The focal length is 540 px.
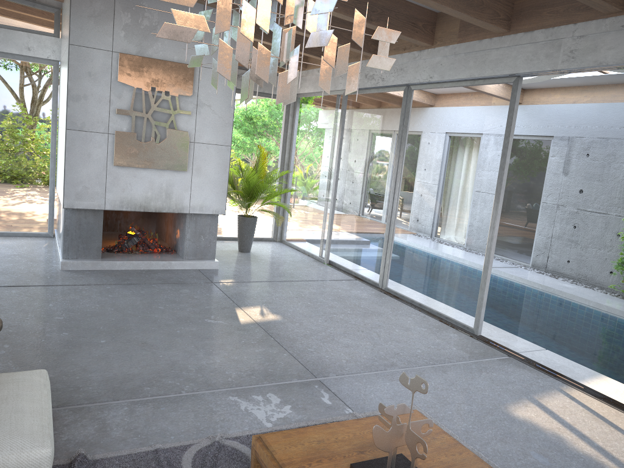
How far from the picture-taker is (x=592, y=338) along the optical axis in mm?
6424

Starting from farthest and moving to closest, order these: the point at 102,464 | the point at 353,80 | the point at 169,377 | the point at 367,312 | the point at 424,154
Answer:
1. the point at 424,154
2. the point at 367,312
3. the point at 169,377
4. the point at 102,464
5. the point at 353,80

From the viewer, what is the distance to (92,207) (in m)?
6.67

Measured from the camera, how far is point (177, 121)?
6.94 metres

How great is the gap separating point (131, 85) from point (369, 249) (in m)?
3.82

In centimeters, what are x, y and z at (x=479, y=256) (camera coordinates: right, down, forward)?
(181, 24, 584)

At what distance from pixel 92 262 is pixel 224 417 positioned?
400cm

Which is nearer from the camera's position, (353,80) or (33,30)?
(353,80)

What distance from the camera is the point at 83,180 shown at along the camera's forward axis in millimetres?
6566

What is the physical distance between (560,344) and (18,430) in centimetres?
544

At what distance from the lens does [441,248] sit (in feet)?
21.0

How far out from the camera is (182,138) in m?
6.97

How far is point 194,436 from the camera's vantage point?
3297mm

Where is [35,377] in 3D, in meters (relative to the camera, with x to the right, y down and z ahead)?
(-1.64, 0.85, 3.20)

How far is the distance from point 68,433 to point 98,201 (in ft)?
13.2

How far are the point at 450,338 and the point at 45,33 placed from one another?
706 centimetres

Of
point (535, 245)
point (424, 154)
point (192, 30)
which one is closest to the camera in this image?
point (192, 30)

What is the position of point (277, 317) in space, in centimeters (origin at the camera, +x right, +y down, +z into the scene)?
(-36, 89, 572)

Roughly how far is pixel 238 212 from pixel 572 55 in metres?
6.36

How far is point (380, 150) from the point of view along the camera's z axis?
7550mm

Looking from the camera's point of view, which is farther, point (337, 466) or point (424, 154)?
point (424, 154)

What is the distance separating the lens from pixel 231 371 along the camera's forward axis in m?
4.27

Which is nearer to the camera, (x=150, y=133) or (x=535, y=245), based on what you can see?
(x=150, y=133)
